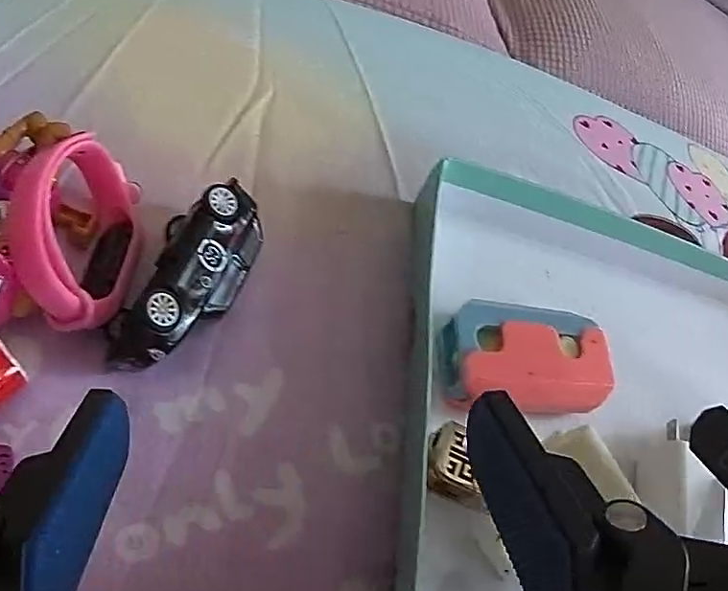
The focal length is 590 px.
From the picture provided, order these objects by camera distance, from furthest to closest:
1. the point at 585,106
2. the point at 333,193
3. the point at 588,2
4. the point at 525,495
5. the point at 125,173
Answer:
the point at 588,2
the point at 585,106
the point at 333,193
the point at 125,173
the point at 525,495

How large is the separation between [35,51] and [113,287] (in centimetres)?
13.8

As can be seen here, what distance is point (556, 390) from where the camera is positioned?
8.21 inches

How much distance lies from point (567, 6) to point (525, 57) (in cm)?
9.9

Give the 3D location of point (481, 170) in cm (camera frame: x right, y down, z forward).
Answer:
(4.9, -5.1, 23.8)

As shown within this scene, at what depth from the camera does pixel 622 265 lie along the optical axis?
282 millimetres

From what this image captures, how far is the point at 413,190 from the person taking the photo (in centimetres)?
26.0

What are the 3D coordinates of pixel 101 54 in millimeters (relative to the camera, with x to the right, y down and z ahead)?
(-119, -111, 235)

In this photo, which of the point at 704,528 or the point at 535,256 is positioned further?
the point at 535,256

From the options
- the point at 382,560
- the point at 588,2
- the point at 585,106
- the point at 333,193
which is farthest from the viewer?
the point at 588,2

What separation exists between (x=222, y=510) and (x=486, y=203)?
16.5 cm

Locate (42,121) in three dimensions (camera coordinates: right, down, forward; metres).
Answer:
(-0.115, -0.062, 0.182)

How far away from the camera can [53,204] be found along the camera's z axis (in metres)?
0.184

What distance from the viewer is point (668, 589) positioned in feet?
0.213

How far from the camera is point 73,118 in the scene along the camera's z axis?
21.3 cm

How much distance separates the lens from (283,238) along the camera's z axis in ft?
0.735

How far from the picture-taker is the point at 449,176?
23.9 cm

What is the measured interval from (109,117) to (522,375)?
191 mm

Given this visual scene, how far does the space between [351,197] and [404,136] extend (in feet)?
0.172

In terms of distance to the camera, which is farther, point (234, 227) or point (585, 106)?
point (585, 106)

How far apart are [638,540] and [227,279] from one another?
0.144 m

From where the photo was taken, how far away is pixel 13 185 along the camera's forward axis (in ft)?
0.543
